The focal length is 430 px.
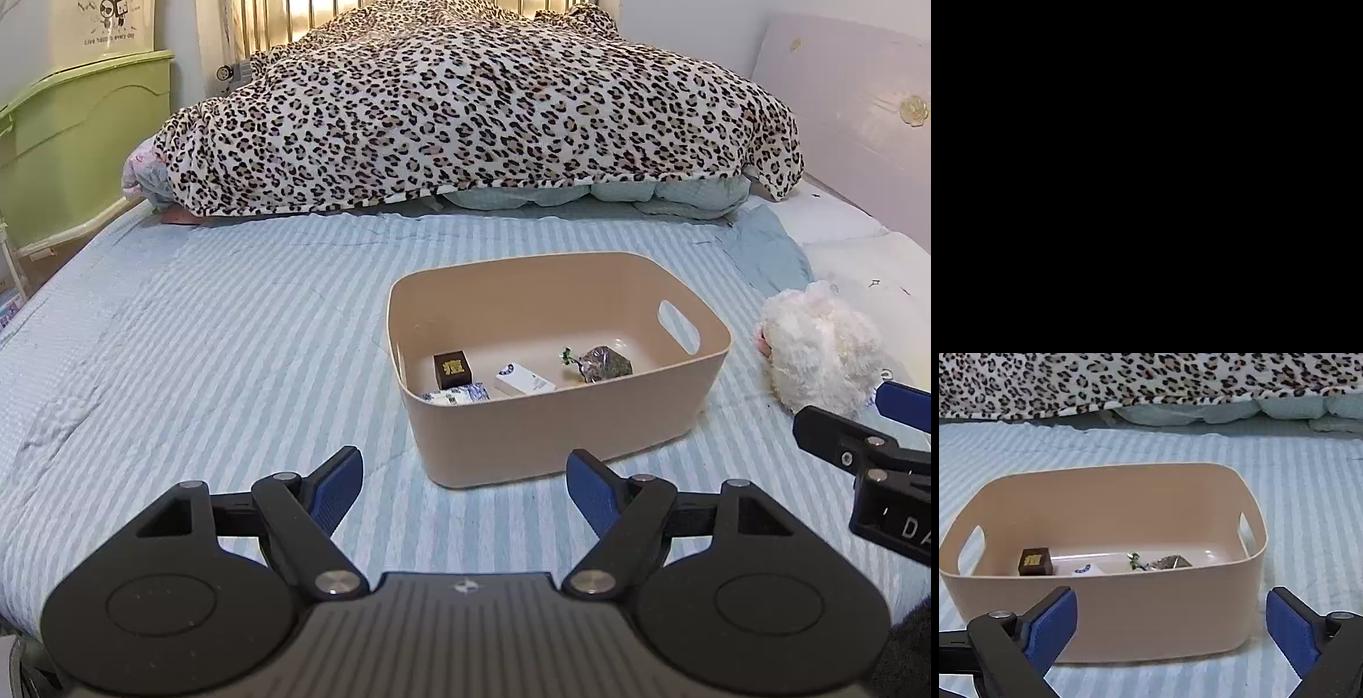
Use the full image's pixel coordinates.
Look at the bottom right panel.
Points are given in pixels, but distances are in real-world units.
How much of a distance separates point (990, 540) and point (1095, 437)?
0.39m

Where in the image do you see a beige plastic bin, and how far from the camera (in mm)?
[1156, 620], 343 mm

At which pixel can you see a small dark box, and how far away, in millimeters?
(1034, 560), 477 millimeters

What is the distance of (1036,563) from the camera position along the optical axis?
474 mm

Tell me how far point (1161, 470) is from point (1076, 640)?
8.65 inches

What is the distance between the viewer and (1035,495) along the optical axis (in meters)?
0.49

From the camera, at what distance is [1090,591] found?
320mm

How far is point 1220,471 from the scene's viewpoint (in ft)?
1.53

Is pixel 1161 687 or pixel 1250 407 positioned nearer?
pixel 1161 687

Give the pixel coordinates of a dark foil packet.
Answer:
(1172, 561)

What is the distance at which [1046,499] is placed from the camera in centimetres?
49.7

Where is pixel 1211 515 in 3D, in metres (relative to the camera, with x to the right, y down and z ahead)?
(0.070, -0.012, 0.498)

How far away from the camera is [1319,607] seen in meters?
0.42

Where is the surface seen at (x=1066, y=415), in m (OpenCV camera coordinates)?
(-0.177, -0.226, 0.857)

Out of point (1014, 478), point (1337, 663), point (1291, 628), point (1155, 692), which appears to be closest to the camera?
point (1337, 663)

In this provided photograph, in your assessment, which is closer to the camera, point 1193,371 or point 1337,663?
point 1337,663

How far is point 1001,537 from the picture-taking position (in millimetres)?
489

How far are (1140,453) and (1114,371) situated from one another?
0.589 ft

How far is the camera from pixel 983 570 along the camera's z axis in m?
0.44

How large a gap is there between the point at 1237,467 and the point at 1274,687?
43.1 cm
